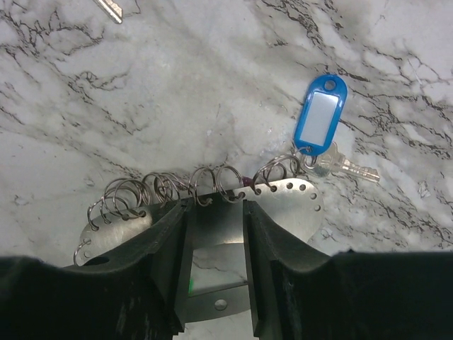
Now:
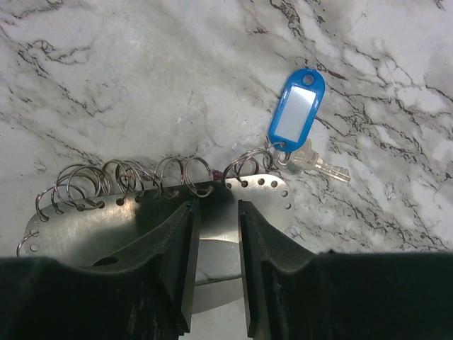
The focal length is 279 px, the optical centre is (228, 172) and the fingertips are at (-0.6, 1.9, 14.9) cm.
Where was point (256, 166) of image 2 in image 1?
[284, 171]
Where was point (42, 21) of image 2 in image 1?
[87, 55]
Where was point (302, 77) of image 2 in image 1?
[324, 83]
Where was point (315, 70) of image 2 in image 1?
[336, 75]
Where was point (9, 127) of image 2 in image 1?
[63, 149]
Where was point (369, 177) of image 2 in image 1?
[400, 175]
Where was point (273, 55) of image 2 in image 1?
[294, 64]
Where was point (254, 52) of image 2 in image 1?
[275, 63]
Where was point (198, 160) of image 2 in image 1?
[229, 168]
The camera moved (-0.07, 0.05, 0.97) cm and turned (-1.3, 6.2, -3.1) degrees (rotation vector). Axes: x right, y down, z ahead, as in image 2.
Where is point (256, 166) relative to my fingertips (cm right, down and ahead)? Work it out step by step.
Match in image 1: (284, 171)
Lens distortion: small
With the camera's turn undone = (284, 171) rotated by (1.3, -6.2, 3.1) degrees = (253, 167)
Disparity in x = 253 - 256 = -3 px, too small to triangulate
Depth by eye: about 16.7 cm
Right of the camera = (x - centre x) * depth / focal length = (256 - 228) * 16.7 / 279 = 1.7 cm
Down from the camera = (y - centre y) * depth / focal length = (166 - 172) * 16.7 / 279 = -0.4 cm
From the fingertips = (right, down, depth) - fingertips = (1.7, -0.4, 16.7) - (-0.6, 1.9, 14.9) = (2.3, -2.3, 1.8) cm
Between the fingers? no
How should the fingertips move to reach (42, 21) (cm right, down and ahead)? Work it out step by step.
Match in image 1: (87, 55)
Lens distortion: small, but there's too little parallax to triangulate reliably
Depth by eye: about 14.0 cm
Right of the camera: about -9.5 cm
Down from the camera: about -7.7 cm
From the fingertips = (right, down, depth) - fingertips = (-9.5, -7.7, 14.0) - (-0.6, 1.9, 14.9) = (-8.9, -9.6, -0.9) cm
Between the fingers? no
